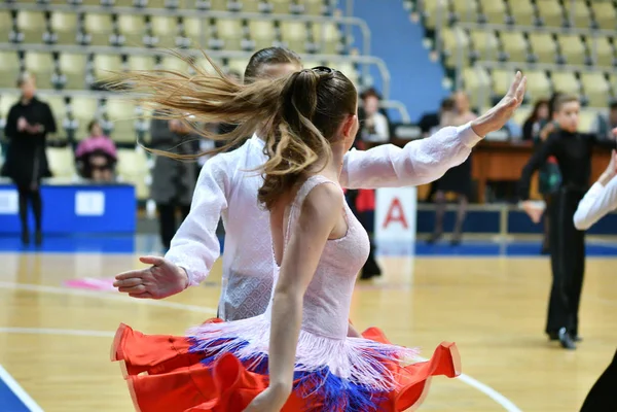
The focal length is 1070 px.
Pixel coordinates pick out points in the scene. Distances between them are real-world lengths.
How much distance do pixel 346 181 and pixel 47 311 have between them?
468 cm

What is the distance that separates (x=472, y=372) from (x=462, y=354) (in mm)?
513

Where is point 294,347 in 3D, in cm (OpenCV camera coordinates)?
(-3, 35, 262)

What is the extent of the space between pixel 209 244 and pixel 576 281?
3.99 m

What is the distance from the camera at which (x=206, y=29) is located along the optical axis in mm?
16875

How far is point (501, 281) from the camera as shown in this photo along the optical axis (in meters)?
10.3

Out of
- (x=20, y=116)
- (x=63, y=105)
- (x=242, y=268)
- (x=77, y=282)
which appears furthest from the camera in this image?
(x=63, y=105)

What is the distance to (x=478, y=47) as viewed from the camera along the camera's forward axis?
18.4 meters

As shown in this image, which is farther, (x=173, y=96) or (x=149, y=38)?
(x=149, y=38)

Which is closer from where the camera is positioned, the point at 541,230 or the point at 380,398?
the point at 380,398

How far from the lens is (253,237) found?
3.76 metres

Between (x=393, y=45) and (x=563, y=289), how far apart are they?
12.5 meters

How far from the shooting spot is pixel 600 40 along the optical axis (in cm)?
1928

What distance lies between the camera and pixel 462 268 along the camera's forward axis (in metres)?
11.4

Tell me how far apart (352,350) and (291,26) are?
1458cm

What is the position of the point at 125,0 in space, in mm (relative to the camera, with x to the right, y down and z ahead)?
(-2952, -3318, 17250)

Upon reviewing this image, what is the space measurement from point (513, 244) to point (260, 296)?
11249 millimetres

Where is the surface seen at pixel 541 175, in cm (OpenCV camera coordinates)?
(208, -27, 952)

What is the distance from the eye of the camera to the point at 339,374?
293cm

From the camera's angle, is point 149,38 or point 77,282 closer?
point 77,282

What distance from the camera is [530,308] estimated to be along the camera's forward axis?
8.66 m

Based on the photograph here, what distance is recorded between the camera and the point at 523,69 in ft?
58.2

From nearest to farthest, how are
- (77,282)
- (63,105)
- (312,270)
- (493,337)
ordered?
(312,270) < (493,337) < (77,282) < (63,105)
